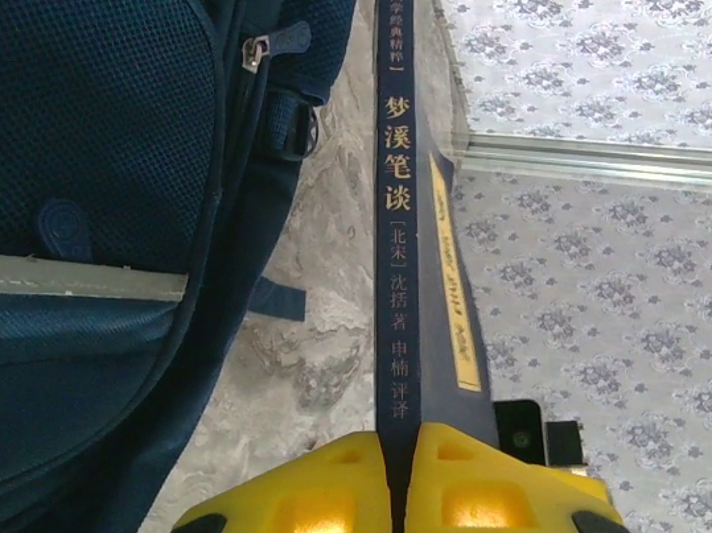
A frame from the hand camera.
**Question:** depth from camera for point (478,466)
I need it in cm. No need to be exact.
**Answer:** 7 cm.

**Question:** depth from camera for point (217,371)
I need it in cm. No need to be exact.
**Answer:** 20 cm.

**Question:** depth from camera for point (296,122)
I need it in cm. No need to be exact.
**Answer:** 25 cm.

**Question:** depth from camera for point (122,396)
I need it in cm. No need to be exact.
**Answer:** 18 cm.

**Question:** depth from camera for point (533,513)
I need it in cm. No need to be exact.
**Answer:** 6 cm.

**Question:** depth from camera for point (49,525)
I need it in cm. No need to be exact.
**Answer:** 17 cm.

